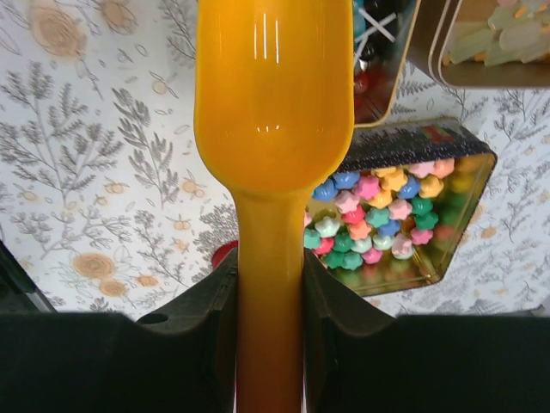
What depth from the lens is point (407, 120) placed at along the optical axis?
284 mm

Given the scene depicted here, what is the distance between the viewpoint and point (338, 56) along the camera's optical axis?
0.331ft

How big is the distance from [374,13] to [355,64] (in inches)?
1.25

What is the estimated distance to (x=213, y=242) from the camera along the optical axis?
1.129 feet

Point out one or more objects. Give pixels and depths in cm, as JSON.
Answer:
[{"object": "orange scoop", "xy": [273, 103], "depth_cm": 10.5}, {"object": "candies", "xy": [378, 215], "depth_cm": 32.7}, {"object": "tin", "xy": [404, 138], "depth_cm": 26.5}]

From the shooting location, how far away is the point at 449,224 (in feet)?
1.088

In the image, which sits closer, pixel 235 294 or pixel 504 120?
pixel 235 294

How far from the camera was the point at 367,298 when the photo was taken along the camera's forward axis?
46.3 centimetres

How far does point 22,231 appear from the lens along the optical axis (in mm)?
299

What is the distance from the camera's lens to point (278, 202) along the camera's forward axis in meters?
0.101

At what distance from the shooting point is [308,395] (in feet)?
0.325

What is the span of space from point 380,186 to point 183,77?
19.0 centimetres

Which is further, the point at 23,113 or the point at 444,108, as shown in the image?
the point at 444,108

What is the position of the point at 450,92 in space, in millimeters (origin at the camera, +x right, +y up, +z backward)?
(142, 96, -271)

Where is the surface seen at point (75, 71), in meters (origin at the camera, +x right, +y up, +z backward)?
(-0.132, 0.091, -0.219)

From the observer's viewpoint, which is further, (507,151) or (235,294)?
(507,151)

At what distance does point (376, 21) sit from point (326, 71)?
0.453 ft

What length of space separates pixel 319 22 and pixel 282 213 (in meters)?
0.058
